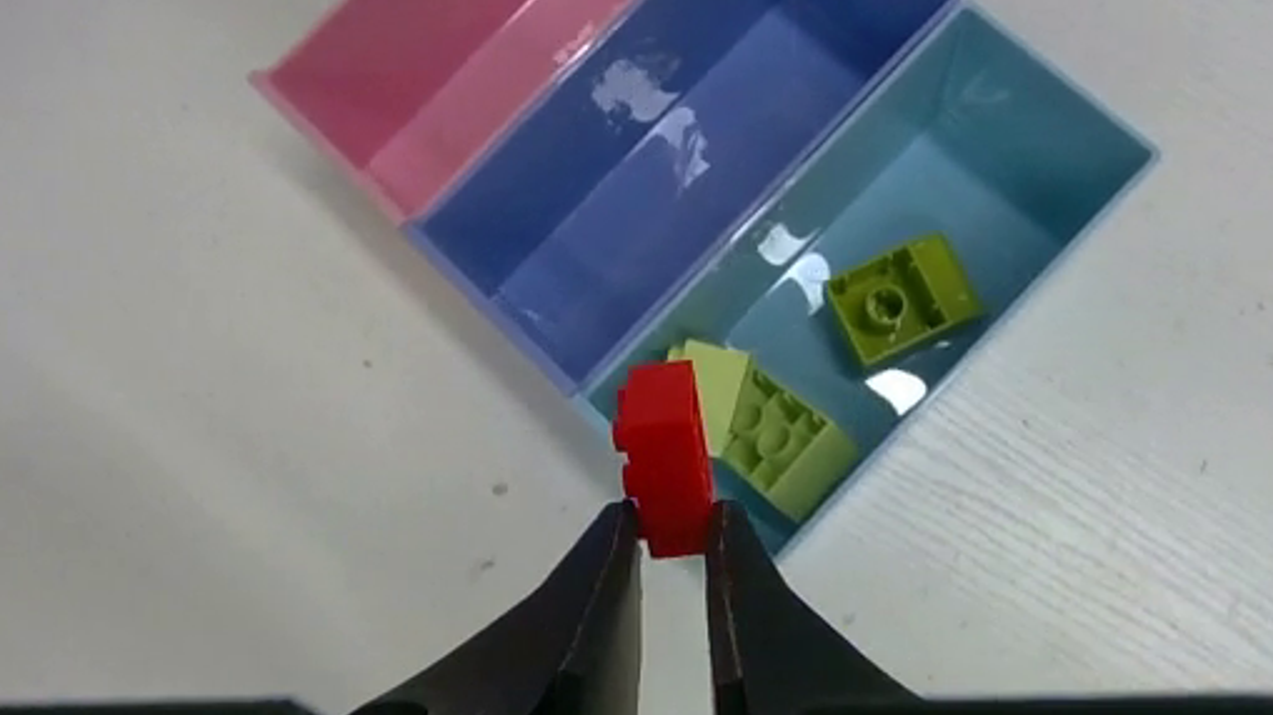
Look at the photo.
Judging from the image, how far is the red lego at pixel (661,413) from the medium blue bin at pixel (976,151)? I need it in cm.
25.2
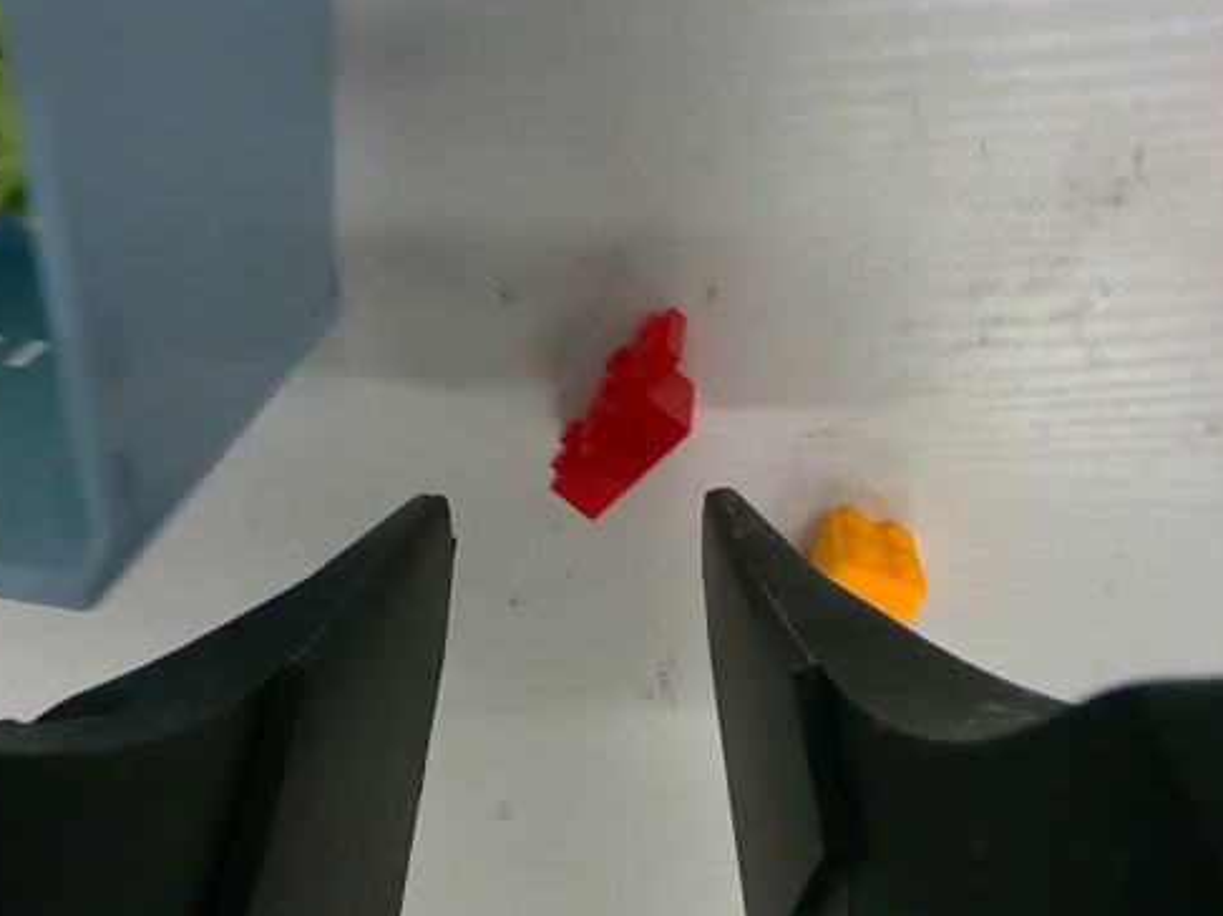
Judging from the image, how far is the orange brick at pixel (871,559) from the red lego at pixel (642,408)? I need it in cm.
4.9
